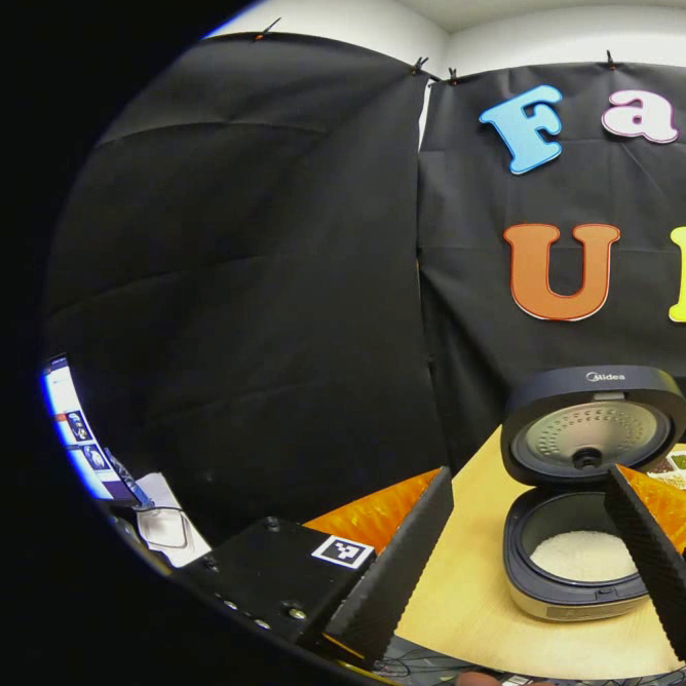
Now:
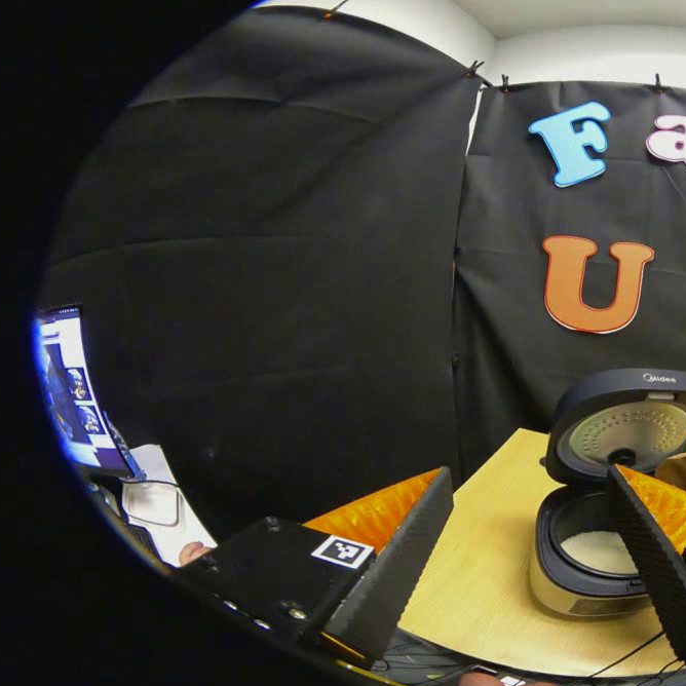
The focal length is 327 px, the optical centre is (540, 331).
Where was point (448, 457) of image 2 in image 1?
[437, 458]
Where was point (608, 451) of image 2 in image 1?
[570, 451]
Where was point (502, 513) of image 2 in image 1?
[483, 516]
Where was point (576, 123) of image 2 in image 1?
[527, 108]
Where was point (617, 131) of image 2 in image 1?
[571, 112]
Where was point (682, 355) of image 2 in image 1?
[661, 336]
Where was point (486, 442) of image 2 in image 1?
[471, 440]
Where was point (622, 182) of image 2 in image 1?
[581, 162]
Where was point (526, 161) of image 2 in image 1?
[479, 152]
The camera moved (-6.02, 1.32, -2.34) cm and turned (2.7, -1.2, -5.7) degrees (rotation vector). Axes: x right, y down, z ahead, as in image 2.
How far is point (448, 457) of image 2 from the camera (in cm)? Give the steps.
In image 1: (437, 458)
Lens distortion: too large to triangulate
Depth ≈ 100.7 cm
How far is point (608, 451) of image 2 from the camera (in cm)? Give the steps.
In image 1: (570, 451)
Lens distortion: too large to triangulate
Depth ≈ 41.1 cm
